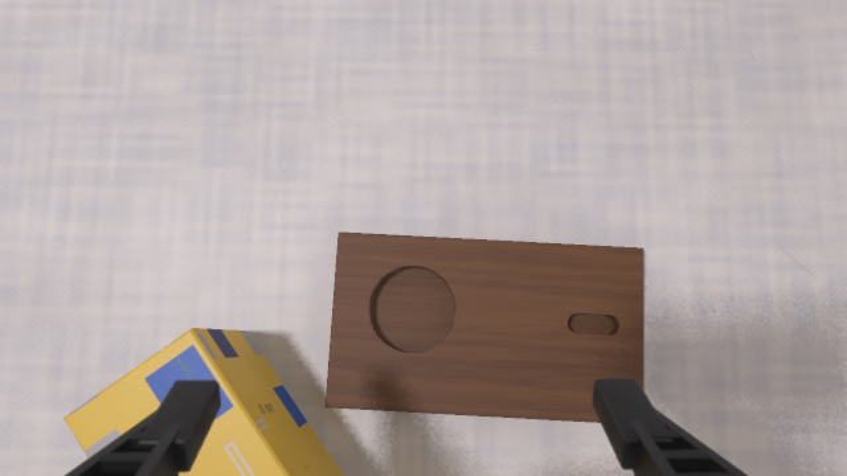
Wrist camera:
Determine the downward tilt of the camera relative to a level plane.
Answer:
about 81 degrees
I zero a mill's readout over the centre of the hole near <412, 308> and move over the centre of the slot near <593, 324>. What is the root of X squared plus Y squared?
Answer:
about 6.8cm
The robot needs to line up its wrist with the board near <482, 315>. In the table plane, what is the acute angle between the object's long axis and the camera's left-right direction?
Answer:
about 3 degrees
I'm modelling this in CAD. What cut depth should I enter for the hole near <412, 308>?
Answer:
about 0.8cm
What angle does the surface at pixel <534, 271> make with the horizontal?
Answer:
about 0 degrees
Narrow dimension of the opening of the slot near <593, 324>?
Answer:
about 0.8cm
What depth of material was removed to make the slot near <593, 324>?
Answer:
about 0.8cm
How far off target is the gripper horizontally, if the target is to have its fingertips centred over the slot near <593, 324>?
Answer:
about 6.8cm
